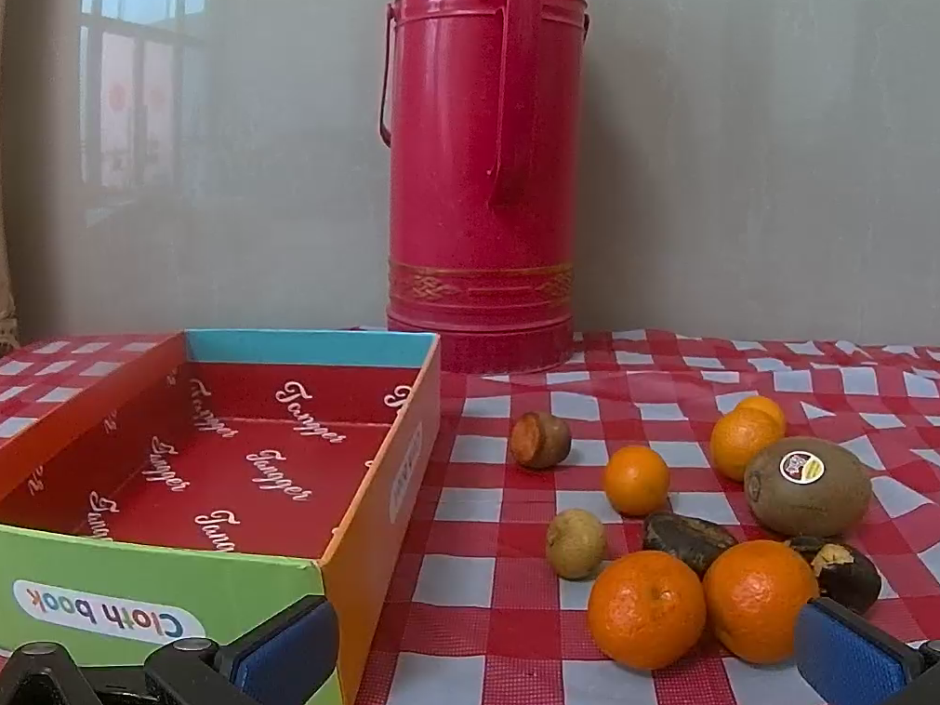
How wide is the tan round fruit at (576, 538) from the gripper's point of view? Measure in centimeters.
2.3 centimeters
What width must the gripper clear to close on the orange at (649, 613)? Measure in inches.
1.5 inches
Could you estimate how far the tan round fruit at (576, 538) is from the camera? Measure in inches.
10.3 inches
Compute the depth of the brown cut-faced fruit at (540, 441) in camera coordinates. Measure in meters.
0.346 meters
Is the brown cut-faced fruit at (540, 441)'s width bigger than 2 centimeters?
yes
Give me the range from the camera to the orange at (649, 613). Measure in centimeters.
20.7 centimeters
